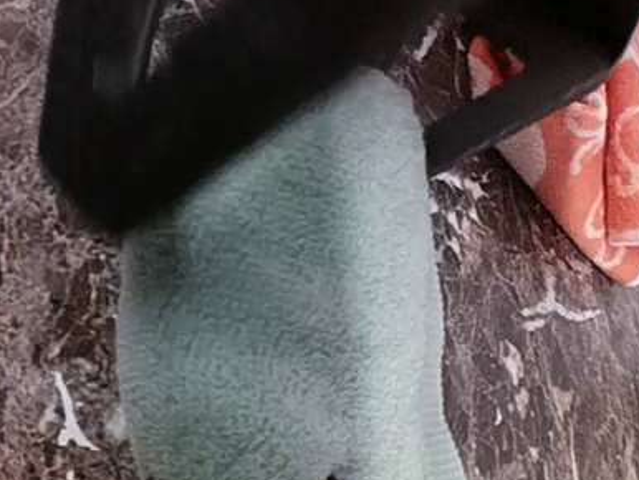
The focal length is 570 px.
Of the surface at (282, 475) and the surface at (2, 179), the more remote from the camera is the surface at (2, 179).
Seen from the camera, the surface at (628, 24) lies at a depth of 105 millimetres.
By my estimate, the surface at (37, 398) is 102 millimetres from the camera.
Comparing the surface at (591, 50) with the surface at (356, 381), the object at greater depth is the surface at (591, 50).
